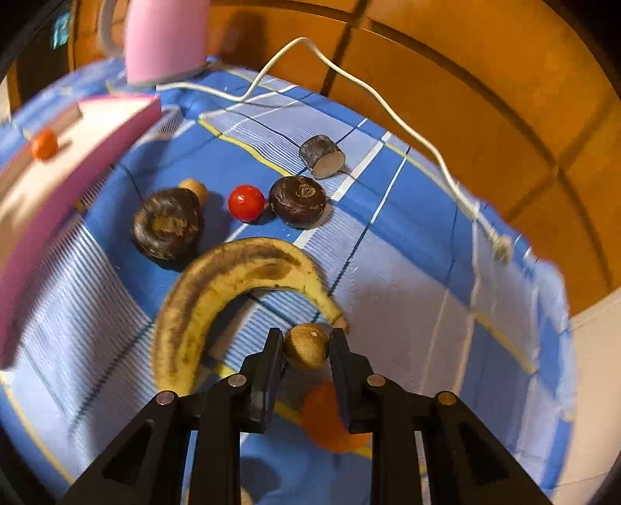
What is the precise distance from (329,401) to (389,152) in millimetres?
287

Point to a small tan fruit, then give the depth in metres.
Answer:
(194,188), 0.143 metres

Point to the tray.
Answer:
[66, 174]

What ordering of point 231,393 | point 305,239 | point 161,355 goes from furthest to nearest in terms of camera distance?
point 305,239 → point 161,355 → point 231,393

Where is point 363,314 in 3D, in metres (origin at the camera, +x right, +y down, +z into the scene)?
(0.040, 0.030, 0.160)

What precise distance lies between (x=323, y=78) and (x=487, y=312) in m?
0.418

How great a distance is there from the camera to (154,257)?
12.1 centimetres

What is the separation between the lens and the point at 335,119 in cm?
27.8

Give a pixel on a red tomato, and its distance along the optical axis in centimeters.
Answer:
(245,202), 15.4 centimeters

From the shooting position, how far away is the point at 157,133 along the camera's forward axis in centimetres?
16.5

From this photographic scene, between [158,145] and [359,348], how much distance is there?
9.41 inches

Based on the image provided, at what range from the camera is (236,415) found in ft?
0.209

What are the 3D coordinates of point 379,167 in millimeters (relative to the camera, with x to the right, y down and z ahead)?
(85, -120, 247)

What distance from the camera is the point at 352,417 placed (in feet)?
0.209

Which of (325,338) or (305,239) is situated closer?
(325,338)

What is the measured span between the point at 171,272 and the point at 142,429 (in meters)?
0.104

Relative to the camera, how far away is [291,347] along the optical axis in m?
0.111

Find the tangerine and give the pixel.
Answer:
(44,144)

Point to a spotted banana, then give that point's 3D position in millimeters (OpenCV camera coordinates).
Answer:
(229, 288), at (-40, 9, 120)

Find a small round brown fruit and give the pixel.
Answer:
(307,346)

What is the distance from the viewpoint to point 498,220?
0.302m

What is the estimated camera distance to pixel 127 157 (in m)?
0.138
